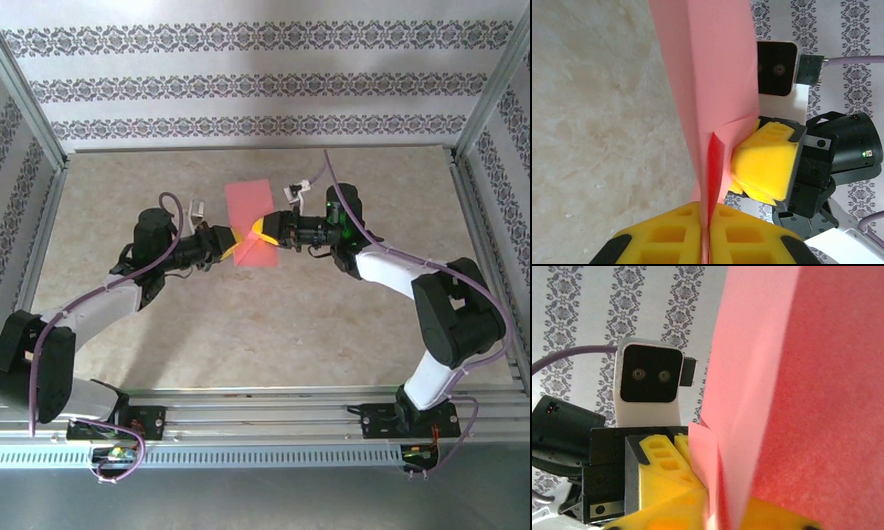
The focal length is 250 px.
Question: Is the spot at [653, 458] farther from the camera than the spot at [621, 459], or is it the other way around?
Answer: the spot at [621, 459]

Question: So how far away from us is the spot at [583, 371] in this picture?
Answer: 60.5 centimetres

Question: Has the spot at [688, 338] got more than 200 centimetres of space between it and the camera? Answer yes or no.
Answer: no

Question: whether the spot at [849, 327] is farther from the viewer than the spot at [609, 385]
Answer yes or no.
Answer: no

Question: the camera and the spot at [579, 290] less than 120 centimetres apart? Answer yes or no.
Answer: yes

